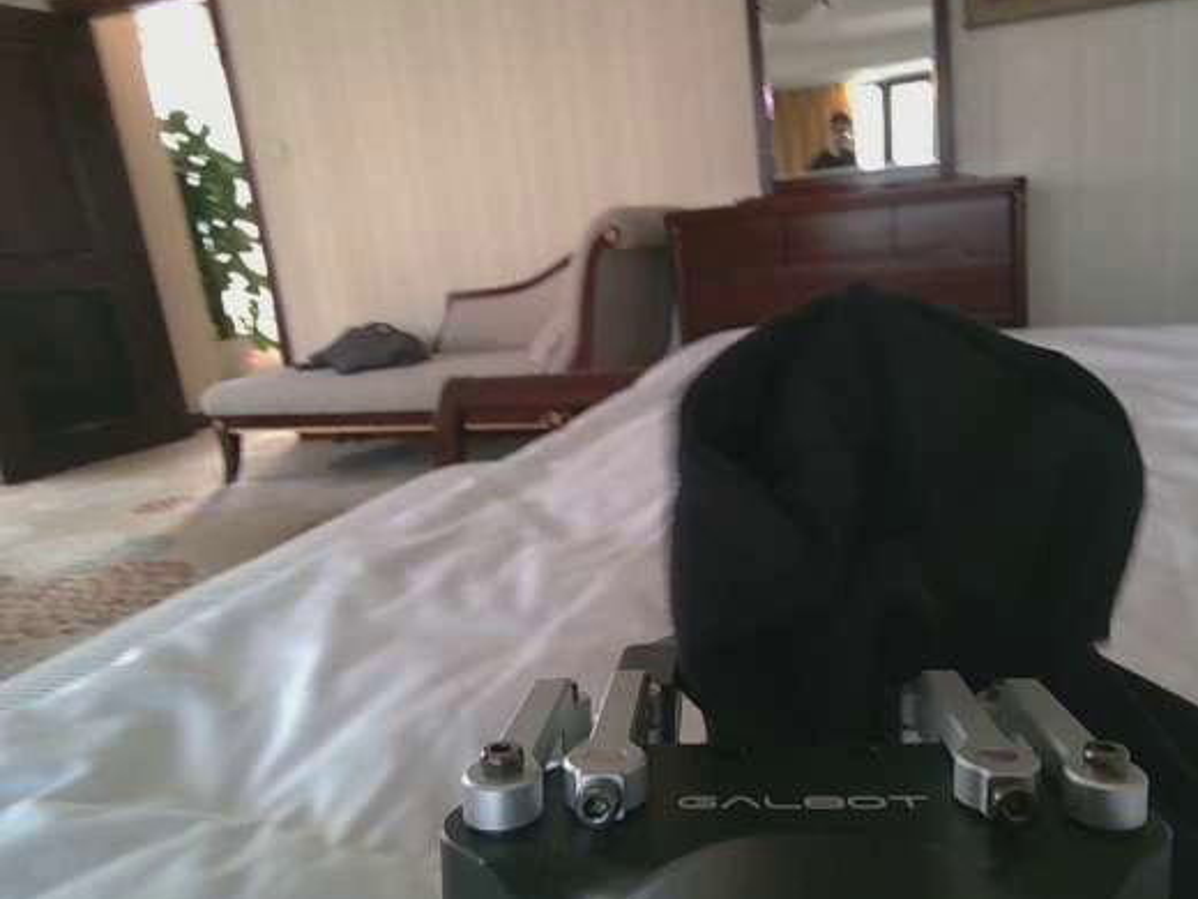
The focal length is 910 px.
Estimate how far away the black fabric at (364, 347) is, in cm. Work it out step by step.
Physical span ≈ 42.2 cm
Endpoints: (315, 354), (418, 340)
Span in the image = sqrt((418 - 315)^2 + (354 - 340)^2) = 104 px
Distance = focal length * physical span / span in the image = 910 * 42.2 / 104 = 369.2 cm
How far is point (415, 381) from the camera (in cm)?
330.6
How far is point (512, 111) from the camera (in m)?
3.614
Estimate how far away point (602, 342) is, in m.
3.026
